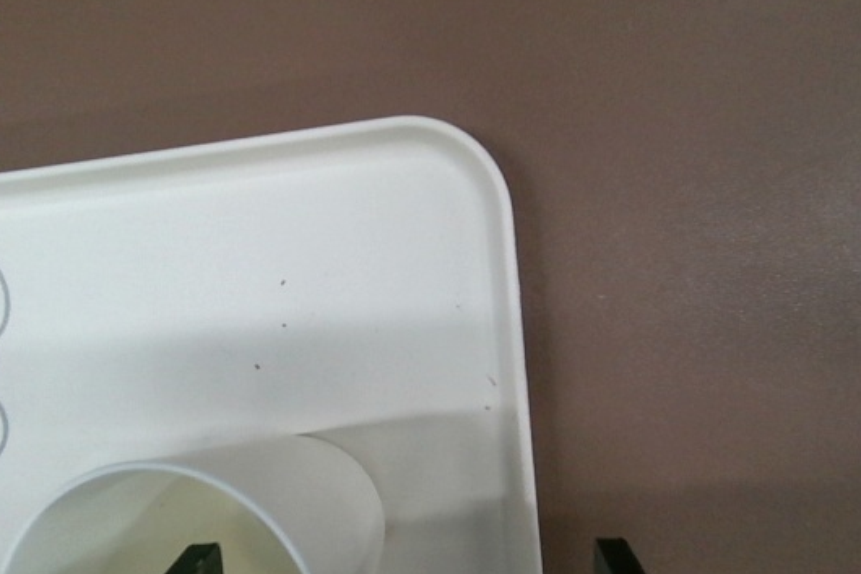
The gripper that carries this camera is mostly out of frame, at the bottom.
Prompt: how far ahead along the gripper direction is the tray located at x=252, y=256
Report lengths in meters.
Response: approximately 0.058 meters

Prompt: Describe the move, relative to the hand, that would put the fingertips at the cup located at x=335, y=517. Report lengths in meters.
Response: 0.017 meters left / 0.013 meters up / 0.009 meters back

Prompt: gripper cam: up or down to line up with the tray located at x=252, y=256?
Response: up

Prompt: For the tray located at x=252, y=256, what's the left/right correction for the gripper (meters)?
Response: 0.055 meters left

